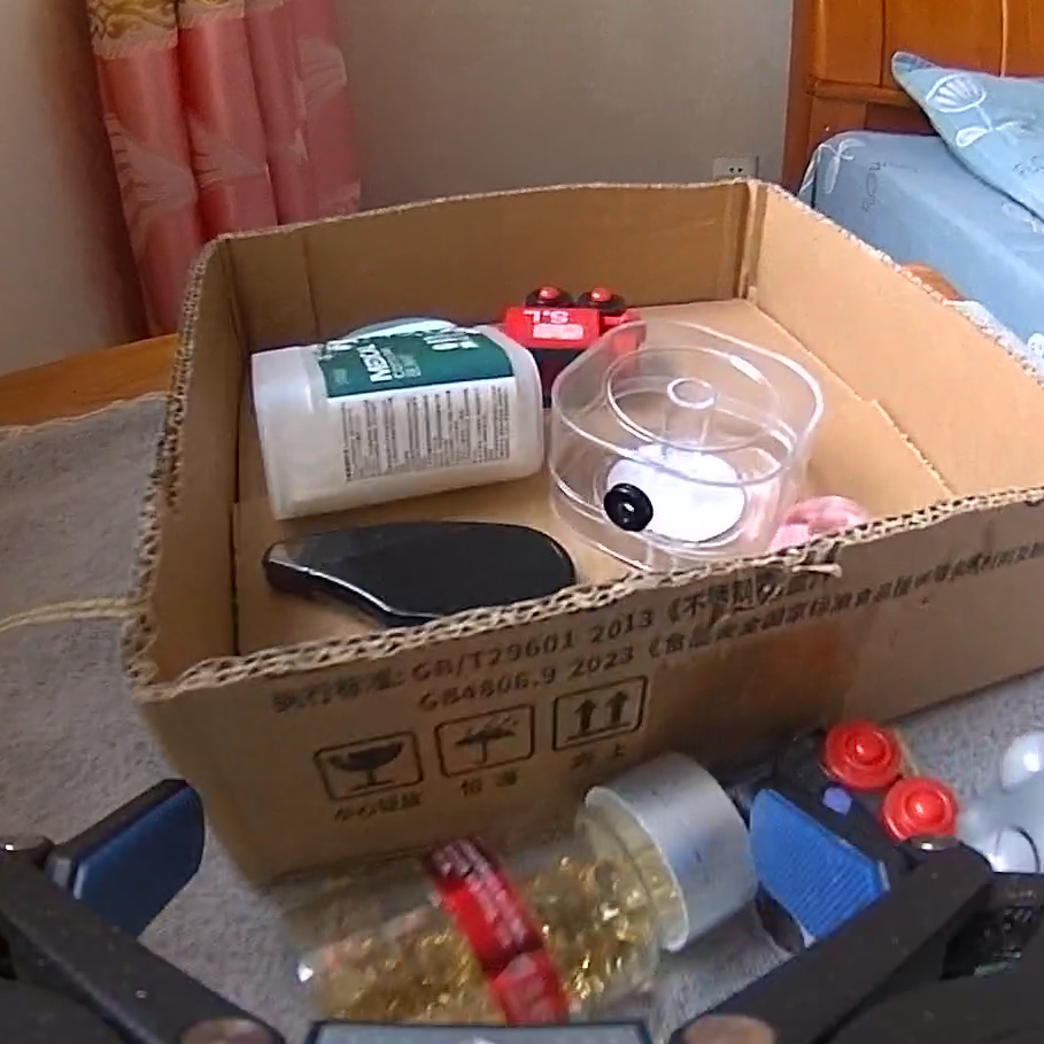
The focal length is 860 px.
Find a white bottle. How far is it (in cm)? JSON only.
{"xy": [394, 411], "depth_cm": 23.5}
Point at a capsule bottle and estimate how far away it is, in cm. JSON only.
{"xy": [546, 919], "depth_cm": 14.8}
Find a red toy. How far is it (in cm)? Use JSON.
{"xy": [563, 322], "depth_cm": 30.6}
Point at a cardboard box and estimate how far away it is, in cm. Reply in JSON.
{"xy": [602, 654], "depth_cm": 16.2}
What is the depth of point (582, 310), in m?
0.311
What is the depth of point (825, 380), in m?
0.329
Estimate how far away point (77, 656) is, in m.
0.248
